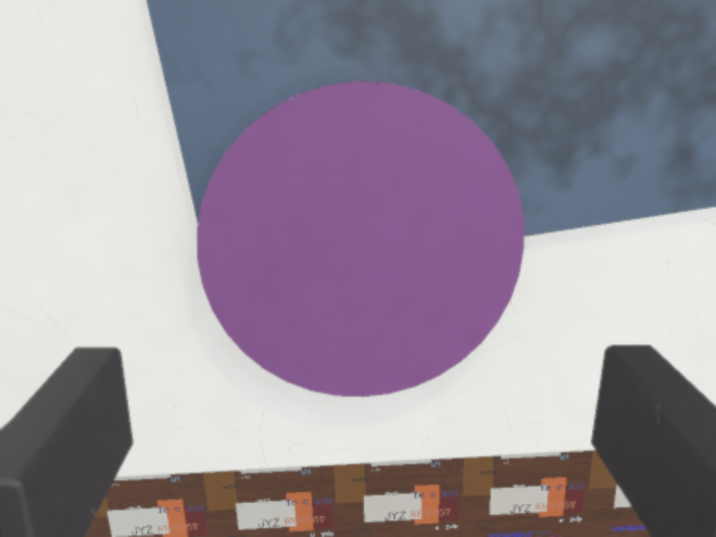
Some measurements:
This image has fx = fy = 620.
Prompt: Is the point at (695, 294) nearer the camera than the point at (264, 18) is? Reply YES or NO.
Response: NO.

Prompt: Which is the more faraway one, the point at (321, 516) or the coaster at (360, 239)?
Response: The point at (321, 516).

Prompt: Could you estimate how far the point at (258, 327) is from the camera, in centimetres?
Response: 20.1 cm.

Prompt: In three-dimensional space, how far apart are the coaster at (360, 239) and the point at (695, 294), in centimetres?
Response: 11.7 cm.

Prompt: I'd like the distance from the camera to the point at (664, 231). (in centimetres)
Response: 20.7 cm.

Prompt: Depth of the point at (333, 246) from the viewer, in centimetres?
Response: 19.4 cm.

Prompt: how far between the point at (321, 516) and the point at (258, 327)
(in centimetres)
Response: 117.7 cm.

